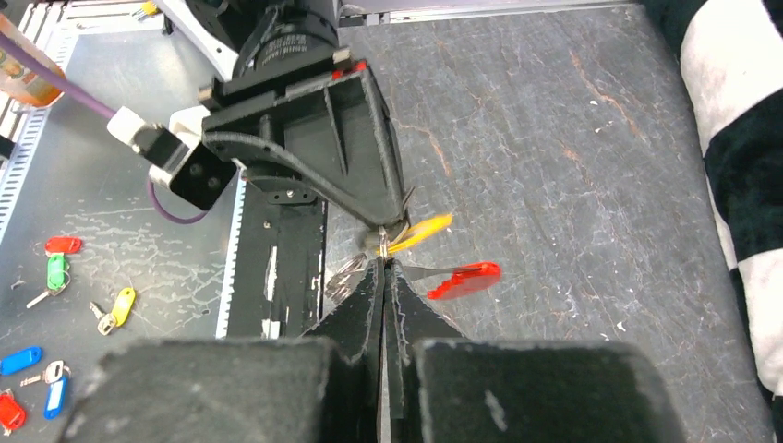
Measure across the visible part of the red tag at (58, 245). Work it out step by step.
Actual size ≈ 5.0 cm
Edges: (45, 245), (81, 245)
Size in the image = 81 - 45 = 36 px
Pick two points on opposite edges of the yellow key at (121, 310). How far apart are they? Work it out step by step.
Actual size ≈ 4.9 cm
Edges: (115, 326), (130, 288)
Size in the image = √((130 - 115)² + (326 - 288)²) = 41 px
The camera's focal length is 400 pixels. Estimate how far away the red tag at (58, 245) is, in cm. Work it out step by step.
Distance = focal length · actual size / size in the image = 400 · 5.0 / 36 = 55.6 cm
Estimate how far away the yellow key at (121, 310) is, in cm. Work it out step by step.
Distance = focal length · actual size / size in the image = 400 · 4.9 / 41 = 47.8 cm
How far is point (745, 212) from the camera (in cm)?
42.5
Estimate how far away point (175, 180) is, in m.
0.25
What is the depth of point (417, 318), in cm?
9.0
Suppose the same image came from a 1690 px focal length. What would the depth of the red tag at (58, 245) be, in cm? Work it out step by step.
Distance = focal length · actual size / size in the image = 1690 · 5.0 / 36 = 234.7 cm
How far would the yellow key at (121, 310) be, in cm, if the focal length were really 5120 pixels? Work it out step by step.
Distance = focal length · actual size / size in the image = 5120 · 4.9 / 41 = 611.9 cm
